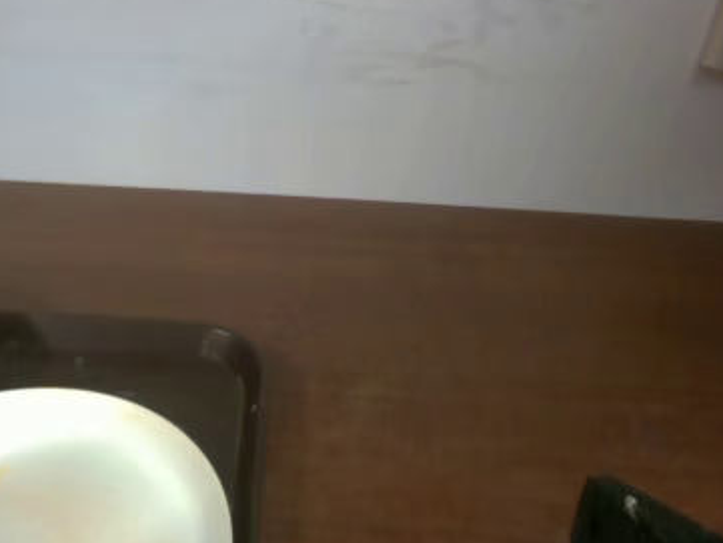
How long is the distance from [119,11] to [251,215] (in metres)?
0.213

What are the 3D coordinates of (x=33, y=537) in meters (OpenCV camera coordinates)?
(-0.142, 0.116, 0.263)

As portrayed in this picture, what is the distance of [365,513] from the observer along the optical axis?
1.010 ft

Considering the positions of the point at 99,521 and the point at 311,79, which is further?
the point at 311,79

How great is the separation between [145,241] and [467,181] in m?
0.311

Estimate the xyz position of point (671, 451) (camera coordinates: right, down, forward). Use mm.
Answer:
(164, 97, 377)

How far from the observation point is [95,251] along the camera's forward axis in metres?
0.494

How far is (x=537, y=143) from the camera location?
2.074ft

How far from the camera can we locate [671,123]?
633 millimetres

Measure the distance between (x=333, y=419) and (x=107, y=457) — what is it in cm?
12.2

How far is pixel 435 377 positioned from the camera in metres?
0.406

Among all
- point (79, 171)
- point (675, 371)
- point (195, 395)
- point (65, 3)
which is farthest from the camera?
point (79, 171)

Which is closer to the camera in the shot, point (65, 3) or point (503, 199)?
point (65, 3)

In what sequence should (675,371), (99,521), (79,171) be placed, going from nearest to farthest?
(99,521) → (675,371) → (79,171)

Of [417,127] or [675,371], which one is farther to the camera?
[417,127]

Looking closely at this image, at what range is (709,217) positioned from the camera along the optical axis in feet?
2.237

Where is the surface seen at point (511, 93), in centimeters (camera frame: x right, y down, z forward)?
(13.1, -16.0, 60.7)

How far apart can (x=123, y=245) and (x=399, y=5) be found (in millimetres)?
310

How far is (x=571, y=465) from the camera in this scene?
356 mm

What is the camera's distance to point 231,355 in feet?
1.272

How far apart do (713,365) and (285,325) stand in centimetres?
27.8

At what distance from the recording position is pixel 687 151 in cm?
64.7

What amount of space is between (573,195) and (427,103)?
172mm
